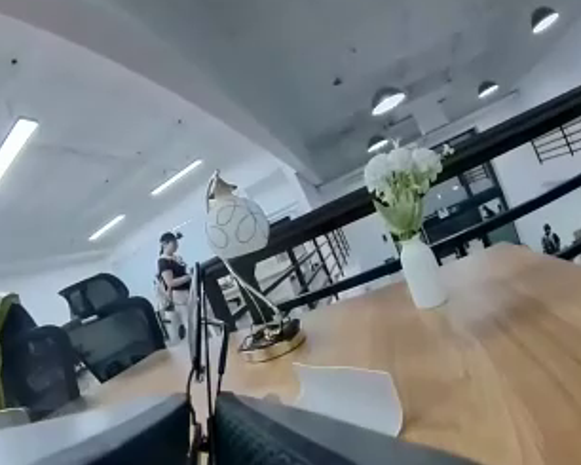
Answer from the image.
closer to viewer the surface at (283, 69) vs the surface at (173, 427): the surface at (173, 427)
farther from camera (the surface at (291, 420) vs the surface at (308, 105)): the surface at (308, 105)
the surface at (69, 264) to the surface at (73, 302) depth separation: 405 centimeters
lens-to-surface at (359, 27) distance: 359 centimeters
